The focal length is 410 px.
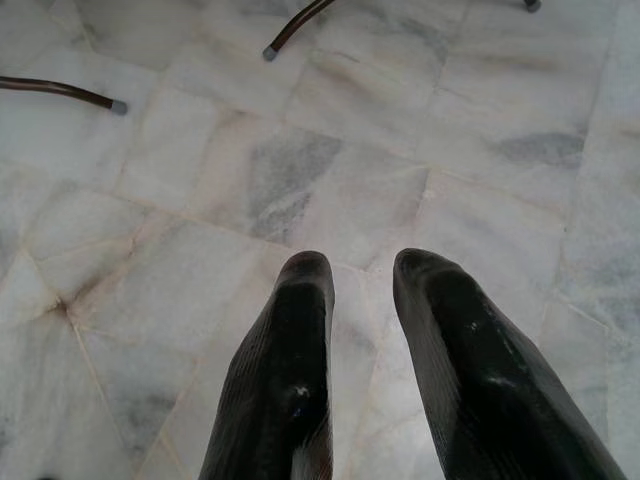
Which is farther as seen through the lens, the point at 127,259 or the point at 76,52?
the point at 76,52

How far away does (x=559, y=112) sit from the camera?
885mm

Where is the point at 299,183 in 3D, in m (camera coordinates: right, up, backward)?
(-0.044, 0.106, -0.814)

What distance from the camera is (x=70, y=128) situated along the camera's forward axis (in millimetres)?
853

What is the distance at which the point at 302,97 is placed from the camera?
2.885ft

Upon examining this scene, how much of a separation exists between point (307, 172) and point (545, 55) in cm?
62.6

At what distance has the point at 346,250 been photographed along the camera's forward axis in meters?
0.770

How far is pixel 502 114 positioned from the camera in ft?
2.886

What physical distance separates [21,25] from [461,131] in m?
1.023

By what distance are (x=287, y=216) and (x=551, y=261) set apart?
51.6 centimetres

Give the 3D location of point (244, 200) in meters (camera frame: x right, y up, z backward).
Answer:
(-0.153, 0.070, -0.801)

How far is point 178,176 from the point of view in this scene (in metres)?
0.818

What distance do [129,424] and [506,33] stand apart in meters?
1.128

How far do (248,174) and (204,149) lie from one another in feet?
0.365

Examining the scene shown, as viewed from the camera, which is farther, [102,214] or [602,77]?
[602,77]

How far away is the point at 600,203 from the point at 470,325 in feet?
3.066

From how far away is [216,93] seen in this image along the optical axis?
878 mm

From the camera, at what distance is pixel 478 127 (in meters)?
0.869

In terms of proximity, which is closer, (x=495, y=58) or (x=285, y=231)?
(x=285, y=231)

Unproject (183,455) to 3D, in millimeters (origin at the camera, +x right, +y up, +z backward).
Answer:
(-226, -359, -657)

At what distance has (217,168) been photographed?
0.824m
